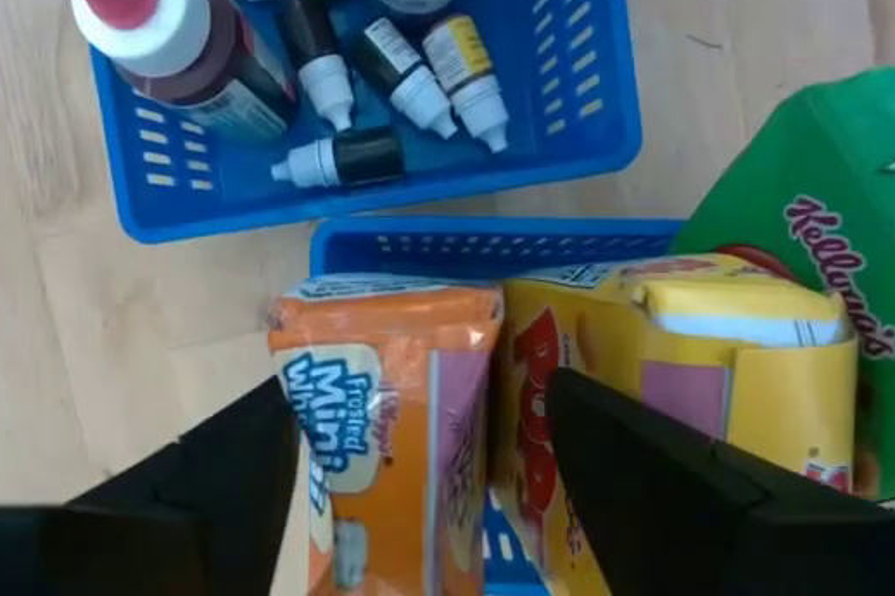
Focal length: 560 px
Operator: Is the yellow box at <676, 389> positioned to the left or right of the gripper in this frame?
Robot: Right.
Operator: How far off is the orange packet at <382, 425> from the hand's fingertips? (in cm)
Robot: approx 2.3 centimeters
